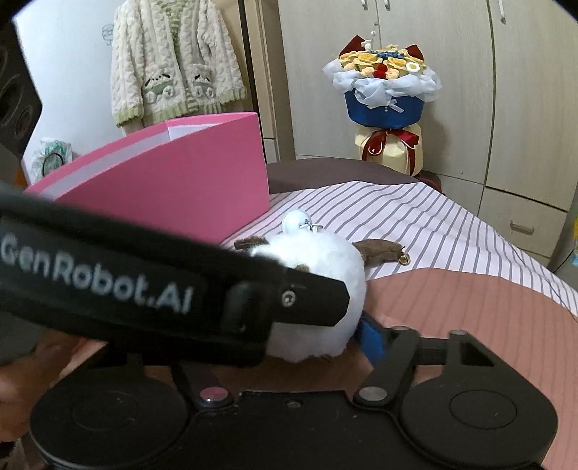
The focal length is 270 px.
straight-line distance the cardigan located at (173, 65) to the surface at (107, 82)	26.6 inches.
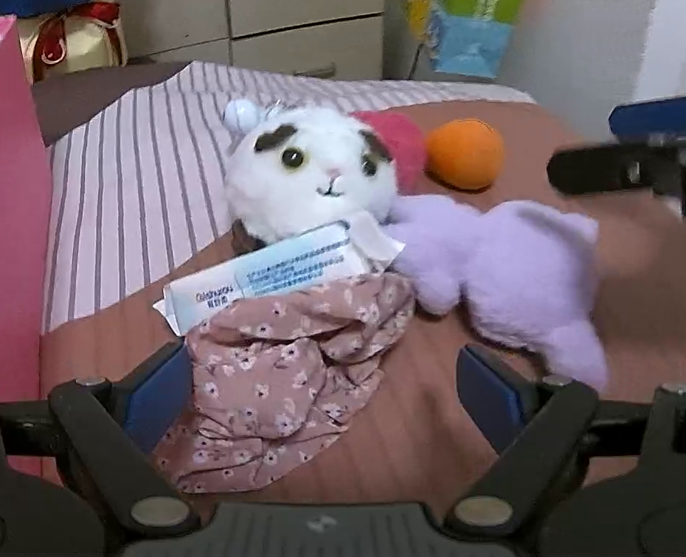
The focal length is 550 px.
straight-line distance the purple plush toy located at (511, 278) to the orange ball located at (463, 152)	4.1 inches.
